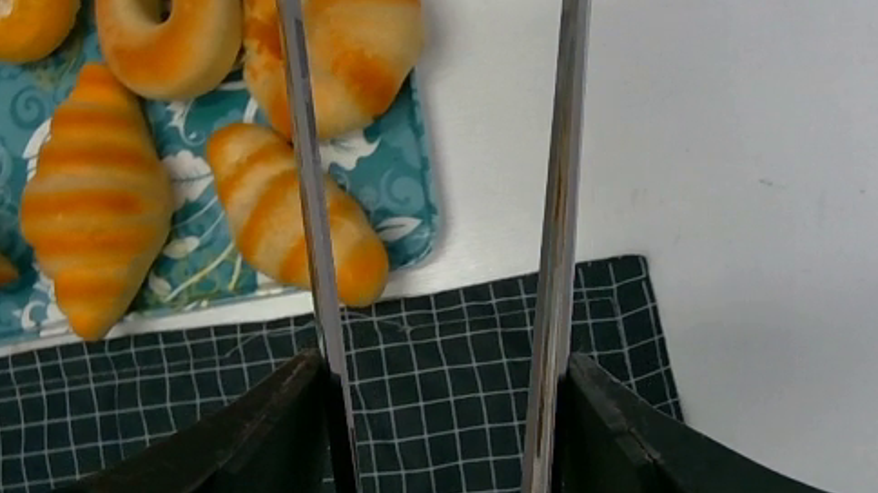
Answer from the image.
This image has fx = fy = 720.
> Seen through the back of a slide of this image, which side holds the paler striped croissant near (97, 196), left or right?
right
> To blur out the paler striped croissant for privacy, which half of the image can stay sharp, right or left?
right
